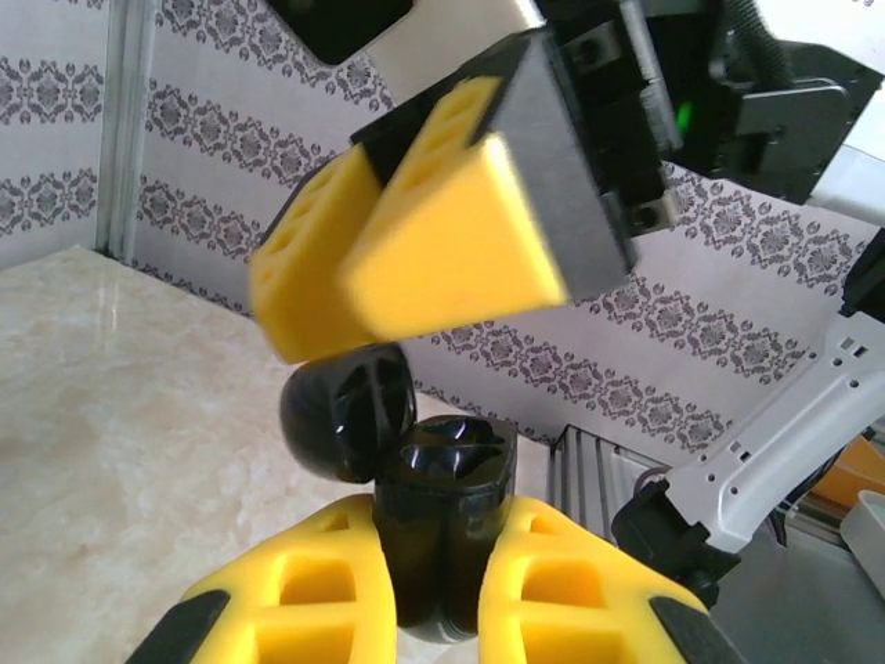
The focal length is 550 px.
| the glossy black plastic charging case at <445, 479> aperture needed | 1.8 centimetres. |
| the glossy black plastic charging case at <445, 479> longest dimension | 3.7 centimetres. |
